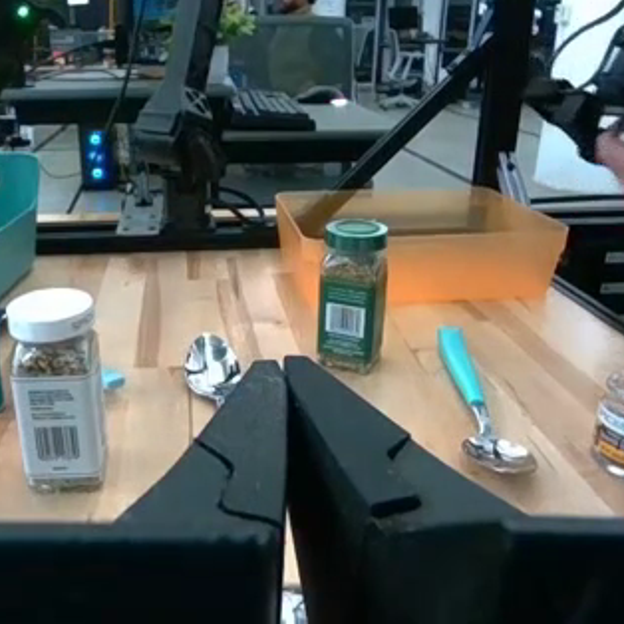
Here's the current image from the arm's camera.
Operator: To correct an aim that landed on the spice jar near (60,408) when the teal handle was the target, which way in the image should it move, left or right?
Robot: Right.
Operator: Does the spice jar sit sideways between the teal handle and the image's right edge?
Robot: No.
